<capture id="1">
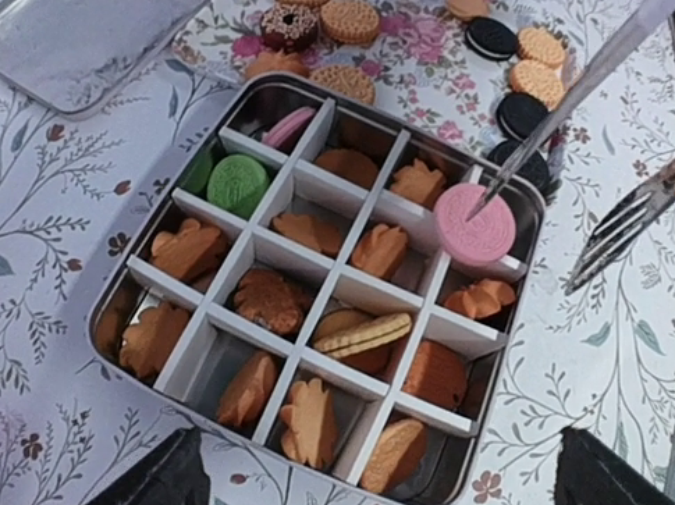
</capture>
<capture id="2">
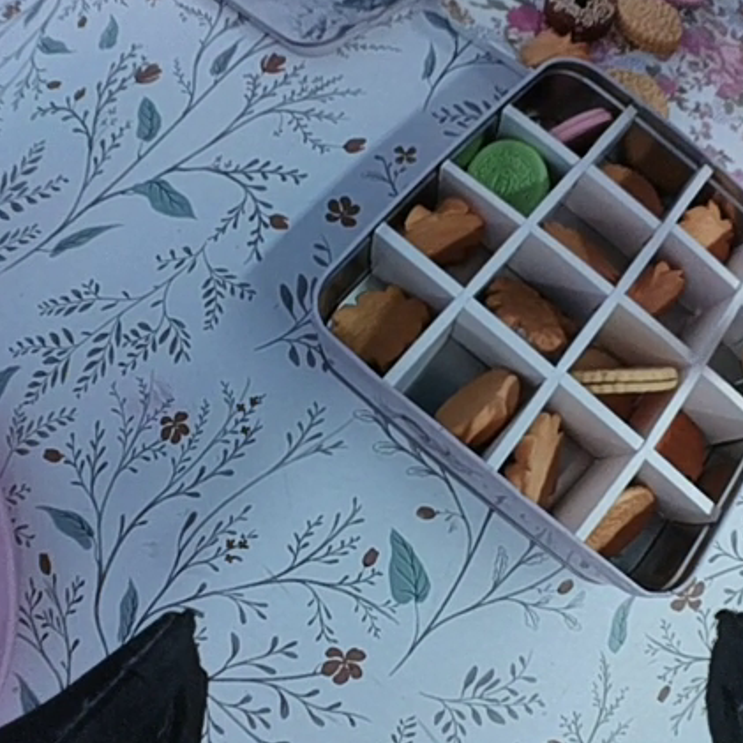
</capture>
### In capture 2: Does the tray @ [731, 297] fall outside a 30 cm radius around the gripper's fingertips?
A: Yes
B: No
B

